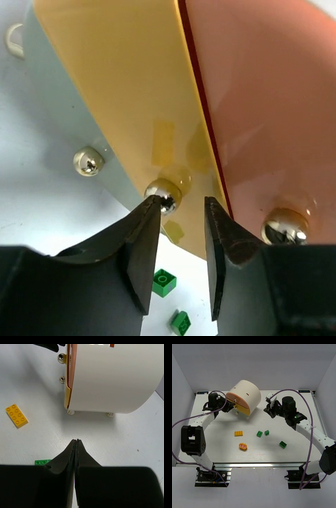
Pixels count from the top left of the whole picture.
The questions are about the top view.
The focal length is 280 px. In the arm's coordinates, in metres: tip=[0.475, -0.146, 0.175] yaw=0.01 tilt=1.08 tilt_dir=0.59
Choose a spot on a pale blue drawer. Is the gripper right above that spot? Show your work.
Pale blue drawer: at (60, 106)
Spot straight below the gripper: (28, 152)
Gap right in the image: about 0.000 m
Gap up in the image: about 0.043 m
Image right, in the arm's axes = (cos(yaw), sin(yaw)) = (cos(0.01), sin(0.01)) = (1.000, 0.010)
Image up, in the arm's axes = (-sin(yaw), cos(yaw)) = (-0.010, 1.000)
Move = gap right * image right + gap up * image up = 0.000 * (1.000, 0.010) + 0.043 * (-0.010, 1.000) = (0.000, 0.043) m
Goal = tip + move = (0.475, -0.146) + (0.000, 0.043) = (0.475, -0.103) m
Distance to move = sqrt(0.000^2 + 0.043^2) = 0.043 m
Lined up (within 0.02 m)? 0.043 >= 0.02, so no
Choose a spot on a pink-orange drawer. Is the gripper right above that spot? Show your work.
Pink-orange drawer: at (303, 126)
Spot straight below the gripper: (28, 152)
Gap right in the image: about -0.003 m
Gap up in the image: about 0.049 m
Image right, in the arm's axes = (cos(yaw), sin(yaw)) = (cos(0.01), sin(0.01)) = (1.000, 0.010)
Image up, in the arm's axes = (-sin(yaw), cos(yaw)) = (-0.010, 1.000)
Move = gap right * image right + gap up * image up = -0.003 * (1.000, 0.010) + 0.049 * (-0.010, 1.000) = (-0.003, 0.049) m
Goal = tip + move = (0.475, -0.146) + (-0.003, 0.049) = (0.472, -0.097) m
Distance to move = sqrt((-0.003)^2 + 0.049^2) = 0.049 m
Lined up (within 0.02 m)? 0.049 >= 0.02, so no
